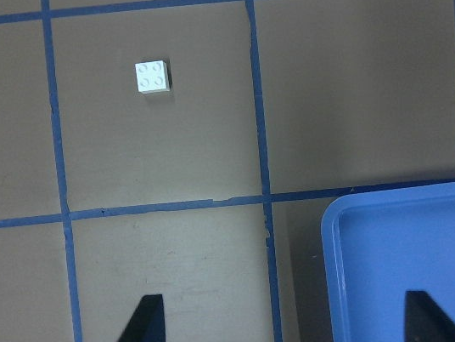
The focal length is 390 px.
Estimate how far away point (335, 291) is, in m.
0.430
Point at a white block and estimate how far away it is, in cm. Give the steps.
Position in the image: (151, 73)
Edges: (150, 61), (154, 92)
Span in pixels = sqrt((154 - 150)**2 + (92 - 61)**2) = 31 px
Physical span ~ 3.5 cm
Distance = focal length * physical span / span in pixels = 390 * 3.5 / 31 = 44.0 cm
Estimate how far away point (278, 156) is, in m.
0.465
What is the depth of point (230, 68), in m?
0.463
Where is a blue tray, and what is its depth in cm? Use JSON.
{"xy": [446, 239], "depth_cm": 46.6}
